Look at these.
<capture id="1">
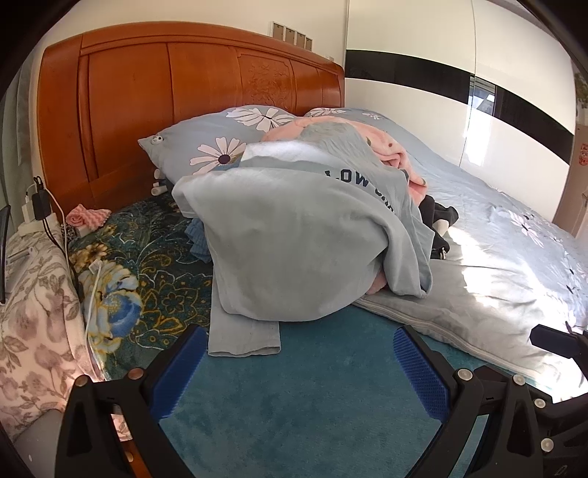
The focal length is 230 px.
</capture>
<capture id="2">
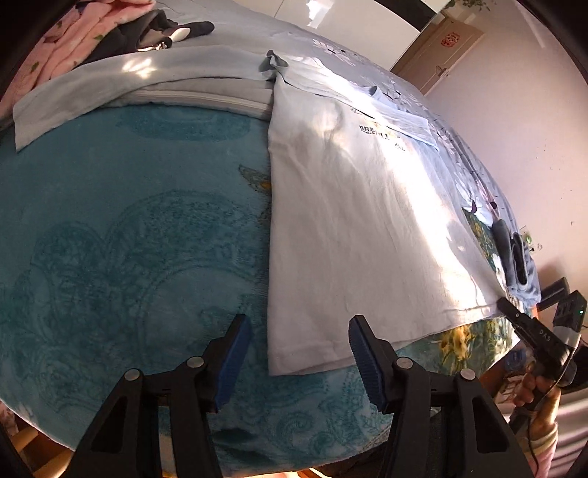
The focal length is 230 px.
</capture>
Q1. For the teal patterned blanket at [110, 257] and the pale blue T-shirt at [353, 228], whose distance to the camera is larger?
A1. That would be the pale blue T-shirt.

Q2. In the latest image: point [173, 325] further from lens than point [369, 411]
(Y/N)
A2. N

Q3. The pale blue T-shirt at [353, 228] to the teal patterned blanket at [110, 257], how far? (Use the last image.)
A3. Around 17.4 centimetres, point to point.

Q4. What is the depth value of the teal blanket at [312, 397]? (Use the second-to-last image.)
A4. It's about 19.5 centimetres away.

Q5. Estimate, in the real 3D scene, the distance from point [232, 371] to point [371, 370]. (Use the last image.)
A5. roughly 5.5 centimetres

